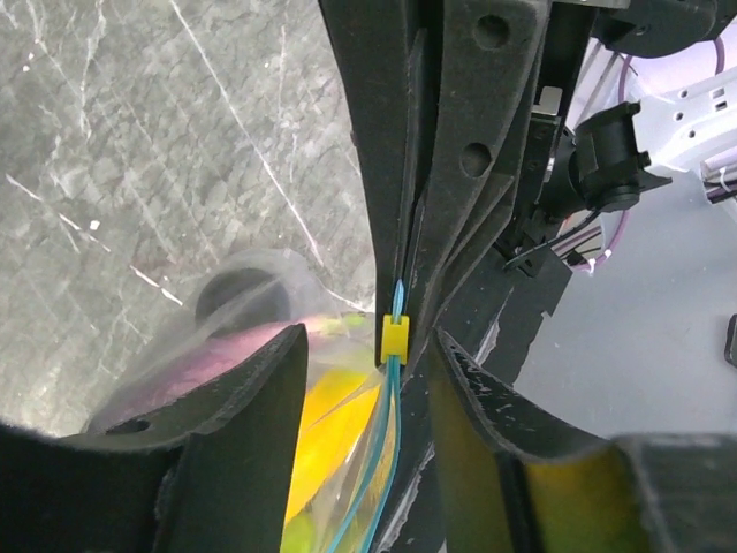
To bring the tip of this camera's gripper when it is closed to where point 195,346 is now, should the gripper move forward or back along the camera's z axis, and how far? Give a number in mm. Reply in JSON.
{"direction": "forward", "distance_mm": 220}

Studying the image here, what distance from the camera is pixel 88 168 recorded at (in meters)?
0.37

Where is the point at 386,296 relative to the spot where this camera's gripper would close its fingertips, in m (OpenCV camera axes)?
(0.006, -0.012, 0.007)

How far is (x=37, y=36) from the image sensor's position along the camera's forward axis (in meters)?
0.37

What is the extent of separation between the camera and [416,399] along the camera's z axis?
447 millimetres

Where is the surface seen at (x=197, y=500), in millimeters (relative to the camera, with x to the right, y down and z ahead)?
(-21, 27, 61)

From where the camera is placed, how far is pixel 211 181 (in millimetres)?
405

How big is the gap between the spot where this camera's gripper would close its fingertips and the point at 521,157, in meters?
0.07

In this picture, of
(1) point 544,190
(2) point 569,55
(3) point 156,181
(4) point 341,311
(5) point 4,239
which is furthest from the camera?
(1) point 544,190

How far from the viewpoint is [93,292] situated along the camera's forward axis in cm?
35.5

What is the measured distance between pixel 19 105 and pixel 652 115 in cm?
49.2

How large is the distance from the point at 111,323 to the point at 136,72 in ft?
0.65

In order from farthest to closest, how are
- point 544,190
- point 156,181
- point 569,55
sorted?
point 544,190, point 156,181, point 569,55

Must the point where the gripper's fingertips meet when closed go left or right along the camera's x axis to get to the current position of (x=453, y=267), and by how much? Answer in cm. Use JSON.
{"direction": "right", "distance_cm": 3.1}

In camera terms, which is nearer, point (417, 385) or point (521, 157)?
point (521, 157)

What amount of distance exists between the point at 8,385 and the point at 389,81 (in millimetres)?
331

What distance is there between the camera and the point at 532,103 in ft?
0.45

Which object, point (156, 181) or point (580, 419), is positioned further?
point (580, 419)

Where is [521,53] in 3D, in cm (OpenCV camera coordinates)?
(3.4, -5.0, 10.9)

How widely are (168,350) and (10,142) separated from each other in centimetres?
17.9

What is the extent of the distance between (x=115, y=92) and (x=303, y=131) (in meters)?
0.15

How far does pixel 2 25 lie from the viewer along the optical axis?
1.187 ft

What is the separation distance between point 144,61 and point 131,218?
0.13 m

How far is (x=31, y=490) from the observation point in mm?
37

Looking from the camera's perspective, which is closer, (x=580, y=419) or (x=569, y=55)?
(x=569, y=55)

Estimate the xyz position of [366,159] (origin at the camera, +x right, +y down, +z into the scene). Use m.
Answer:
(0.000, -0.033, 0.143)

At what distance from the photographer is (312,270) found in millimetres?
429
